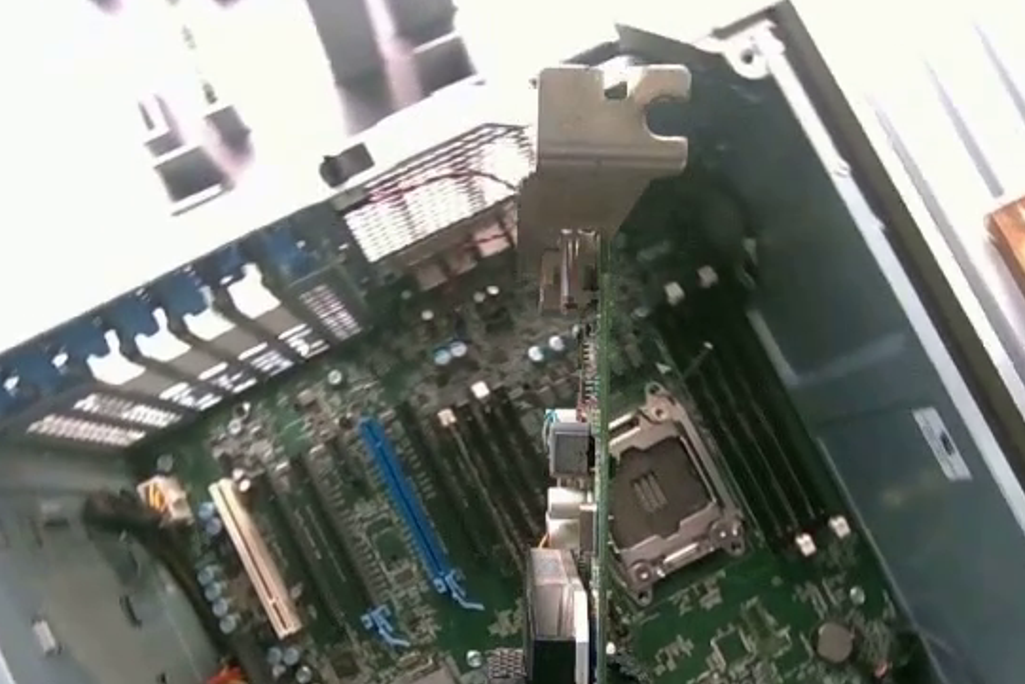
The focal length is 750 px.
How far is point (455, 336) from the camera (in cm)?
40.0
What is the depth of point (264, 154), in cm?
42.1
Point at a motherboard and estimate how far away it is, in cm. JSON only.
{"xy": [362, 504], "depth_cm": 39.2}
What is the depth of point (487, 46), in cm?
43.4
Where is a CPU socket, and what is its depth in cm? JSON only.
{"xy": [673, 512], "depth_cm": 39.3}
